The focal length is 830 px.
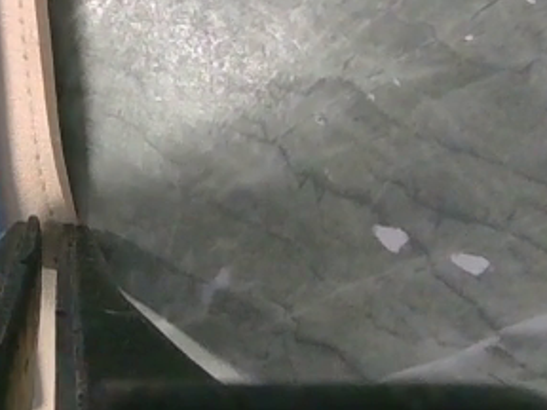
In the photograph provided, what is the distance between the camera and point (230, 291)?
0.141m

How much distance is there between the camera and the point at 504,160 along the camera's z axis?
116 mm

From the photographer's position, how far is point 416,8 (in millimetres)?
112

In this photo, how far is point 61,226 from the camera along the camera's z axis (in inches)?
5.73

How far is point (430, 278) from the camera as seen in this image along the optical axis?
0.413ft

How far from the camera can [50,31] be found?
0.441ft

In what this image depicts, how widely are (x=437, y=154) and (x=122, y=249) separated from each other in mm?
58

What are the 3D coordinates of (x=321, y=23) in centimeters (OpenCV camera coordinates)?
(0.6, -2.5, 11.8)

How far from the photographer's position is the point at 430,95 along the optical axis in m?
0.116

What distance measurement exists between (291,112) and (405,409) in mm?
92

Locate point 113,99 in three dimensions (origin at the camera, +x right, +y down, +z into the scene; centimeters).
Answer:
(-2.7, -1.8, 13.6)

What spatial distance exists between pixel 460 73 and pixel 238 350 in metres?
0.060

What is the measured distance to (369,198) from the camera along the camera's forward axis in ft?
0.410

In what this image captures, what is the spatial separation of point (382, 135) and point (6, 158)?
6.6 cm

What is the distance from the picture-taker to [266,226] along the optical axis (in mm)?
133

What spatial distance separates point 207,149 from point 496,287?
45mm

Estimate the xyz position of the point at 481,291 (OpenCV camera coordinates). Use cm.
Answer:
(2.7, 1.2, 12.4)

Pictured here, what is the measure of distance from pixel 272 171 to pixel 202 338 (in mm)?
35
